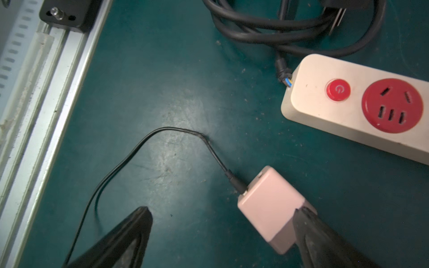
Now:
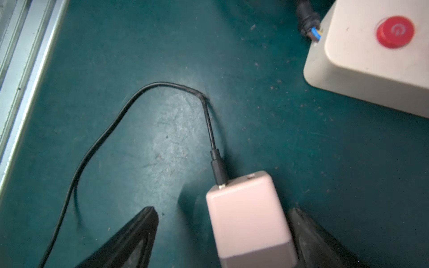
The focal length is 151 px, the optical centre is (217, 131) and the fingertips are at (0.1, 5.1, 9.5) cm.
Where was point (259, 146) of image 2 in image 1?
[247, 164]
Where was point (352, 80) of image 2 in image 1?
[311, 120]
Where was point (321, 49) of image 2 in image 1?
[289, 98]
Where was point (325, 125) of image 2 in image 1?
[296, 149]
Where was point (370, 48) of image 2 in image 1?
[321, 100]
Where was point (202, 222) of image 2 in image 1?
[202, 222]
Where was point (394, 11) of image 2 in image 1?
[337, 76]
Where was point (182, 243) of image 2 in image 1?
[186, 238]
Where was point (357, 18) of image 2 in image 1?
[313, 78]
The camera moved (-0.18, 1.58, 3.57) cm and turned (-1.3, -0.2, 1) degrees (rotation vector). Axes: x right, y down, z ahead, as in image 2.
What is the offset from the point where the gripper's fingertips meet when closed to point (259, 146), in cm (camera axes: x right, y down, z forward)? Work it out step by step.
Same point in image 1: (247, 164)
Lens distortion: small, but non-square pixels can throw off triangulation
Depth: about 11.3 cm
Right of the camera = (x - centre x) * depth / focal length = (259 - 217) * 11.3 / 151 = 3.1 cm
Down from the camera = (y - centre y) * depth / focal length = (146 - 131) * 11.3 / 151 = 1.1 cm
From the fingertips = (right, down, depth) - fingertips = (3.1, 1.1, 11.3) - (0.1, 5.1, 9.5) = (3.0, -4.0, 1.8) cm
Between the fingers? no
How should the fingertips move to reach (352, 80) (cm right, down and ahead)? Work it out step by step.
Same point in image 1: (311, 120)
Lens distortion: small
Without the rotation = (311, 120) rotated by (1.3, 0.2, -1) degrees = (312, 115)
Disparity in x = 312 - 352 = -40 px
Pixels from centre = 312 - 217 = 95 px
Depth = (focal length * move right - pixels from centre * move ahead) / disparity = (151 * (-0.18) - 95 * 3.57) / (-40) = (-27.18 - 339.15) / (-40) = -366.33 / (-40) = 9.2 cm
Right of the camera: about 8.2 cm
Down from the camera: about -2.9 cm
From the fingertips = (right, down, depth) - fingertips = (8.2, -2.9, 9.2) - (0.1, 5.1, 9.5) = (8.1, -8.0, -0.3) cm
Between the fingers? no
